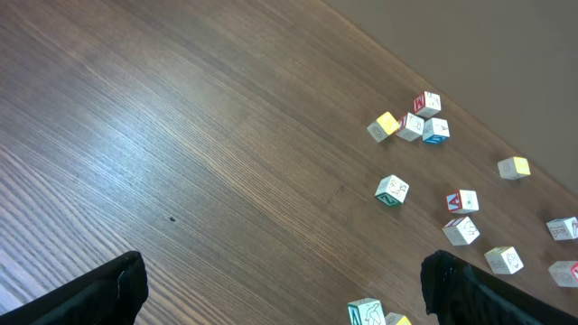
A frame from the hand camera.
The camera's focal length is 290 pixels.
Please say if the pale wooden cube at (366, 311) is on the left or right of the tool. Right
Please say if the green-faced cube at (394, 188) is on the left or right of the tool. Right
image from the wrist: is it up or down to get on the pale wooden cube at (366, 311) Down
